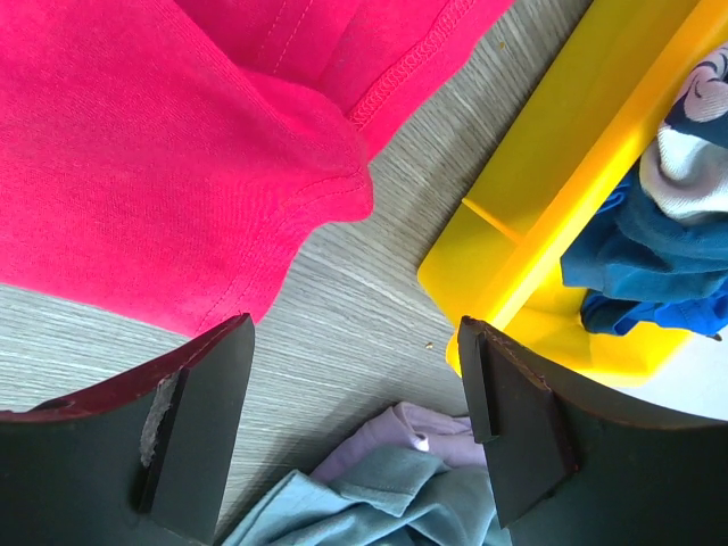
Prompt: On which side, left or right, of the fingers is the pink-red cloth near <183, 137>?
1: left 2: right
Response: 1

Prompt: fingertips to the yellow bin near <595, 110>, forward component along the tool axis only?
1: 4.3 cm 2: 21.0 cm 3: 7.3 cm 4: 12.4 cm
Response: 3

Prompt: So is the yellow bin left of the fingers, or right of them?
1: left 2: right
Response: 2

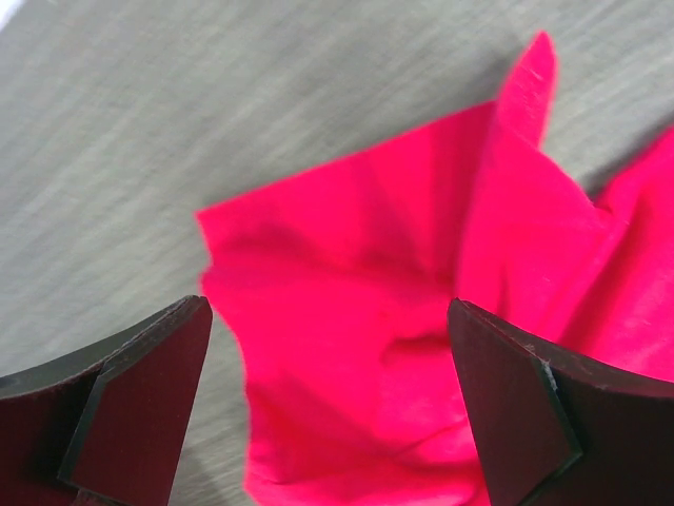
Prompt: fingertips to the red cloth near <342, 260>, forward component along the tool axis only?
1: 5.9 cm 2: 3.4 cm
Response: 2

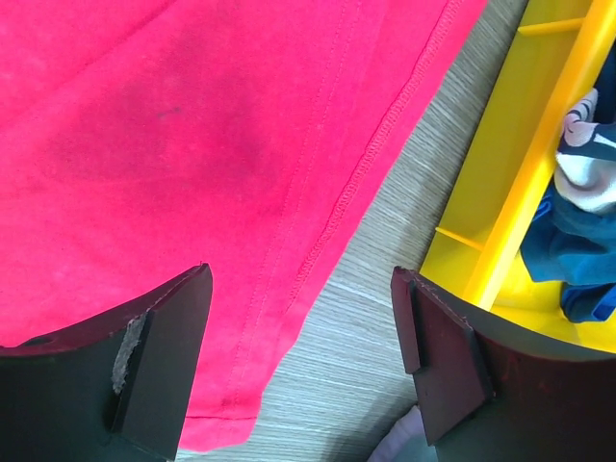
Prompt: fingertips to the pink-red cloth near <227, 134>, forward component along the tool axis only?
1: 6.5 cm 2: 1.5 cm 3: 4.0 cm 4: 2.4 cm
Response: 1

